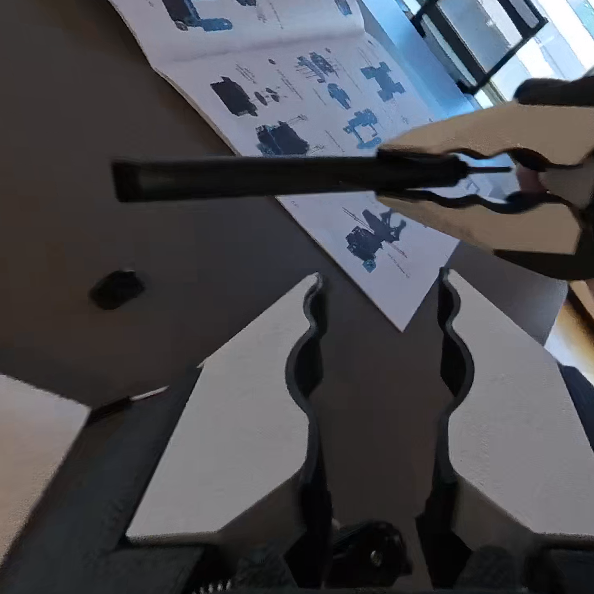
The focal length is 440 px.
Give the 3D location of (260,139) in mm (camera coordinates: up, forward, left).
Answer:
(98, 293, 17)

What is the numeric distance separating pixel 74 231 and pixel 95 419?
0.079 metres

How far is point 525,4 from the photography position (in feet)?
6.115

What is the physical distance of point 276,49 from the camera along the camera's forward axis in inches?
13.94

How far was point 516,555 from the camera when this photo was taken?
57mm

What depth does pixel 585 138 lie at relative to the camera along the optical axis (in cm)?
17.9

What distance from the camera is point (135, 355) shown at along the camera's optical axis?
19.2 cm

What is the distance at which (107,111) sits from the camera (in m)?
0.245

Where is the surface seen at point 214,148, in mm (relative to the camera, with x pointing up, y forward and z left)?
(84, 272, 41)

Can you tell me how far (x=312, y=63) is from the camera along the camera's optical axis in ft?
1.209

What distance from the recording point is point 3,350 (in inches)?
6.79

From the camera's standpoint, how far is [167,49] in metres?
0.285

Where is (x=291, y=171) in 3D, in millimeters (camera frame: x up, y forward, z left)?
(50, 185, -1)
